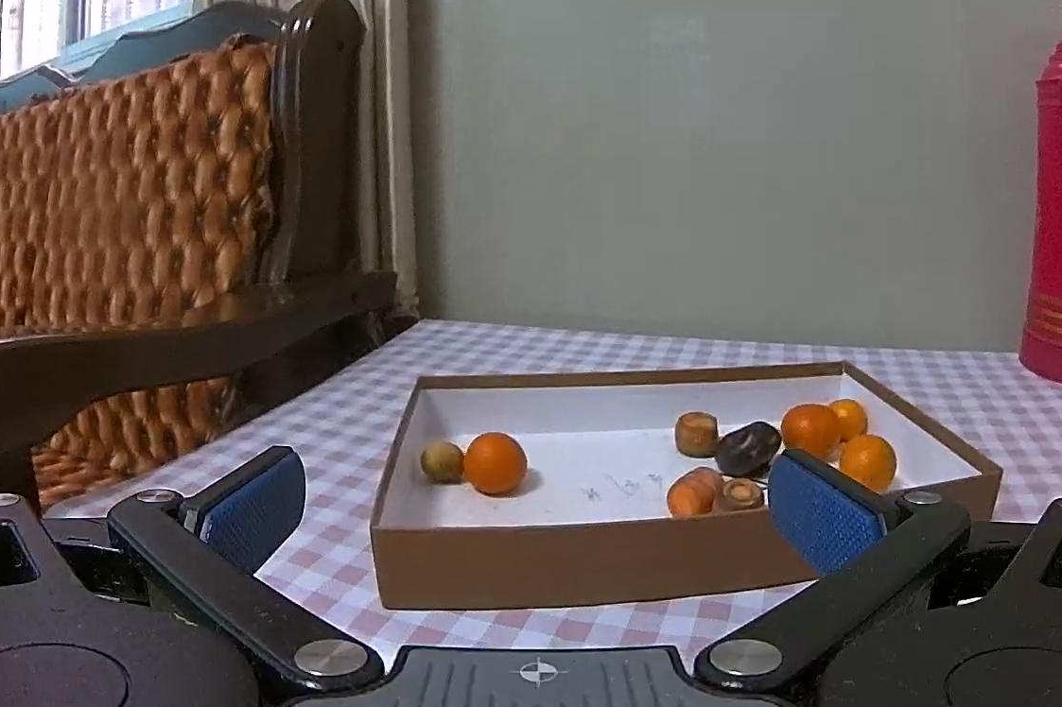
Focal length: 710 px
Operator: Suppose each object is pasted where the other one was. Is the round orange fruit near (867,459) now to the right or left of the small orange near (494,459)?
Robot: left
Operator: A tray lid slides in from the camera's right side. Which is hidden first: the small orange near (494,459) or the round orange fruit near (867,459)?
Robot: the round orange fruit
